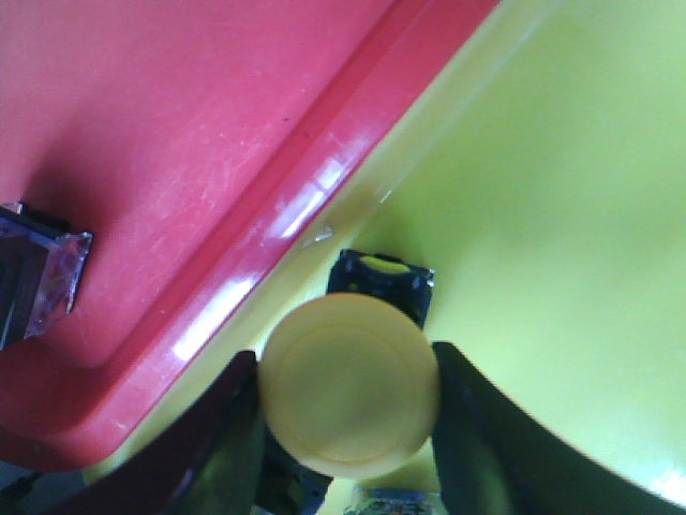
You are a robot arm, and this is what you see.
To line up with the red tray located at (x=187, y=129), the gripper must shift left.
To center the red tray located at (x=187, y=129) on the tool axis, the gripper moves 0.051 metres left and 0.046 metres up.
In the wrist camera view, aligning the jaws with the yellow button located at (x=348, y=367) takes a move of 0.000 metres left and 0.013 metres up.
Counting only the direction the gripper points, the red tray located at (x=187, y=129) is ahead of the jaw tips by 0.075 metres.
